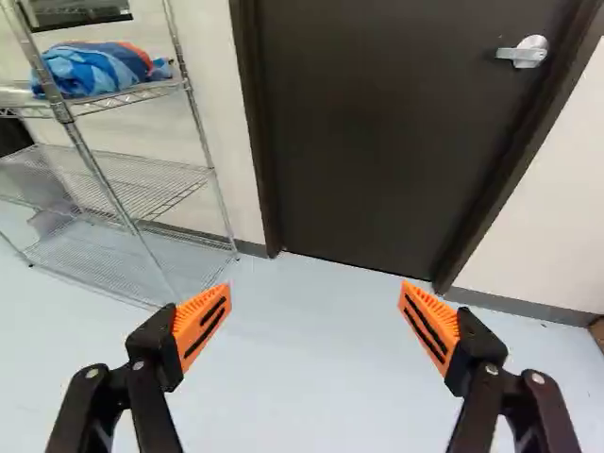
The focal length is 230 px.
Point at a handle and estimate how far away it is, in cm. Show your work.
Location: (524, 52)
Opposite edges: (519, 42), (530, 68)
Span in the image = sqrt((530 - 519)^2 + (68 - 42)^2) = 28 px
Physical span: about 7.1 cm
Depth = focal length * physical span / span in the image = 230 * 7.1 / 28 = 58.3 cm
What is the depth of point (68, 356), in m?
0.865
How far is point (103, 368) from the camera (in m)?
0.096
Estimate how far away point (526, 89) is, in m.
0.595
